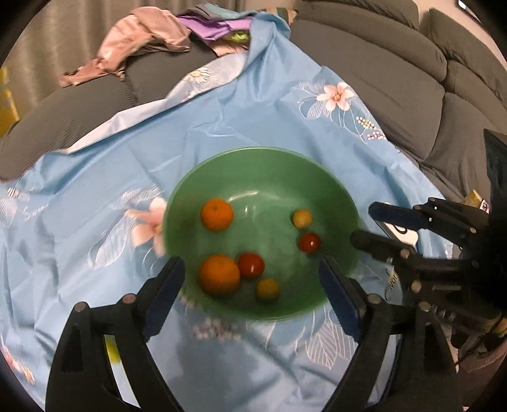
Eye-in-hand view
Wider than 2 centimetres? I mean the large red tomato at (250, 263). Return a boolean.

true

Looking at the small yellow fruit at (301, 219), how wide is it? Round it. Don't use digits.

three centimetres

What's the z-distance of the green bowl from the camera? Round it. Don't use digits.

twenty-eight centimetres

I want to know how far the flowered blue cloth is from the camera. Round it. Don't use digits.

twenty-seven centimetres

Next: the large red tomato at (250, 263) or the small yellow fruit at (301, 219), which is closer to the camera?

the large red tomato

